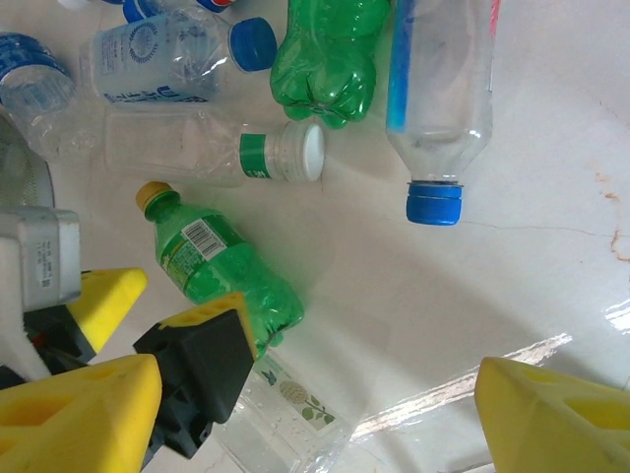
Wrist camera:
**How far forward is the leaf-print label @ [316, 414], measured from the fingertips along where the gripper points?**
10.4 cm

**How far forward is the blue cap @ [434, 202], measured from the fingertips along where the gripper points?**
12.8 cm

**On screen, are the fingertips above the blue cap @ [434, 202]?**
no

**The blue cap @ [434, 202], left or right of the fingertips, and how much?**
6.3 cm right

